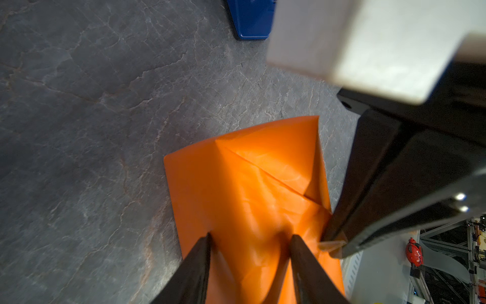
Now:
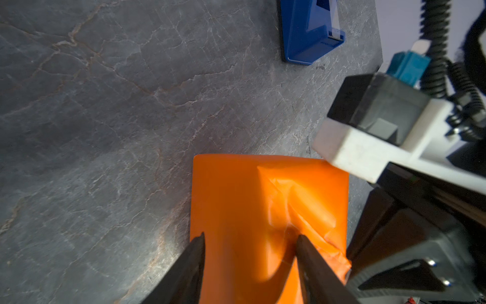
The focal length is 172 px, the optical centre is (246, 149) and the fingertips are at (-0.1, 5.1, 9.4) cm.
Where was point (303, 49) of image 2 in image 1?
[253, 21]
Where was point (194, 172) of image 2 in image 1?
[167, 173]
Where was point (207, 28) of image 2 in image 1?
[145, 19]
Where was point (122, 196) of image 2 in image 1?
[90, 219]
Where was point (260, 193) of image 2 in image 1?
[226, 168]
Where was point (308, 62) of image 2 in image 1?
[264, 36]
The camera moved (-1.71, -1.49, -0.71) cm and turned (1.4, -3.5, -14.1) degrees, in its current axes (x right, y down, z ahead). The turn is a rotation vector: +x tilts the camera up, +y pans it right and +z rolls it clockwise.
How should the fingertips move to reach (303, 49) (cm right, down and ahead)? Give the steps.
Same point in image 1: (253, 21)
Lens distortion: small, but non-square pixels can throw off triangulation
Depth by eye ≈ 22.9 cm
Right of the camera ≈ 7.6 cm
Down from the camera ≈ -12.5 cm
From the fingertips = (right, down, depth) - fingertips = (7.6, -12.5, 22.9) - (-0.1, 5.1, 9.4) = (7.7, -17.6, 13.5) cm
Between the fingers? no
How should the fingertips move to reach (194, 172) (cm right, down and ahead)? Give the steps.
Same point in image 1: (167, 173)
Lens distortion: small
Without the rotation = (167, 173) rotated by (-1.4, 3.5, 14.1) degrees = (175, 158)
Disparity in x = 175 - 194 = -19 px
Pixels from centre = 175 - 246 = -71 px
Depth = (focal length · move right - pixels from centre · move ahead) / disparity = (172 · (-1.71) - (-71) · (-0.71)) / (-19) = (-294.12 - 50.41) / (-19) = -344.53 / (-19) = 18.1 cm
Right of the camera ≈ -5.5 cm
Down from the camera ≈ 2.2 cm
From the fingertips = (right, down, depth) - fingertips = (-5.5, 2.2, 18.1) - (-0.1, 5.1, 9.4) = (-5.4, -2.9, 8.7) cm
Between the fingers? no
